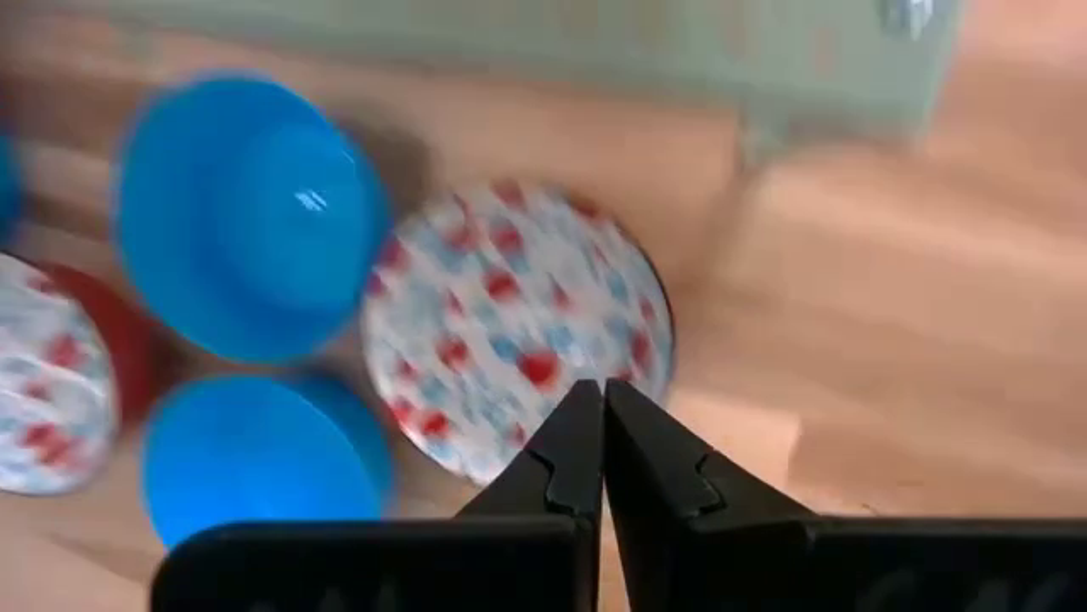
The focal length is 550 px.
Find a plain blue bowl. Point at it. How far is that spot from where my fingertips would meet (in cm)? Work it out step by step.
Where the fingertips would meet: pixel (604, 401), depth ≈ 10.9 cm
Plain blue bowl: pixel (255, 218), depth ≈ 27.7 cm
Ahead = object depth - fingertip depth = 27.7 - 10.9 = 16.8 cm
Right of the fingertips ≈ -16.1 cm
Down from the fingertips ≈ -6.4 cm
Total distance = √(ahead² + right² + down²) = √(16.8² + (-16.1)² + (-6.4)²) = 24.1 cm
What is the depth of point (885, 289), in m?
0.235
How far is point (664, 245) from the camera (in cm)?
24.9
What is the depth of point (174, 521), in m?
0.276
